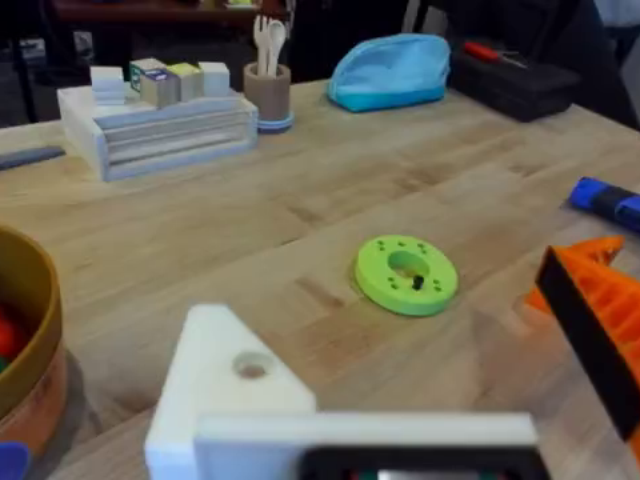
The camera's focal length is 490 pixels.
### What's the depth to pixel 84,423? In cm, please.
about 28.5 centimeters

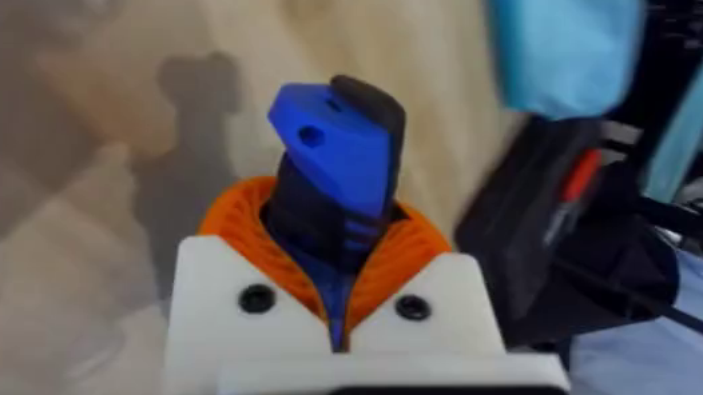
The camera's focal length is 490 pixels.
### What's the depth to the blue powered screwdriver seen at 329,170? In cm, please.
about 14.2 centimeters

